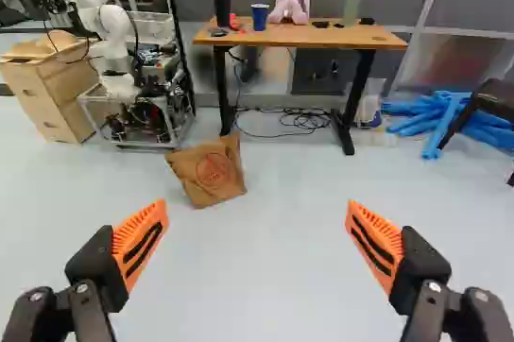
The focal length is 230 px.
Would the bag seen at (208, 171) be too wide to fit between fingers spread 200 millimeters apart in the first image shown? Yes.
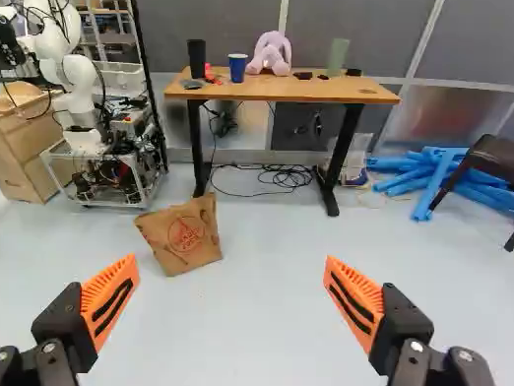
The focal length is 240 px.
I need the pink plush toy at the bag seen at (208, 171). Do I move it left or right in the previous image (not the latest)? left
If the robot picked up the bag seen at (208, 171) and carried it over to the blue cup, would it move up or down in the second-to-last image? up
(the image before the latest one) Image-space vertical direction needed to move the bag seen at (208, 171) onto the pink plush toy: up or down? up
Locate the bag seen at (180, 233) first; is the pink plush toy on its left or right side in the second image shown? right
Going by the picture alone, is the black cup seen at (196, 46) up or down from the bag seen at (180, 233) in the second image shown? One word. up
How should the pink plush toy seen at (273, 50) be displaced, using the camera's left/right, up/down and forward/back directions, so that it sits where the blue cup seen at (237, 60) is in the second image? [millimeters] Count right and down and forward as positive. [-190, +142, -136]
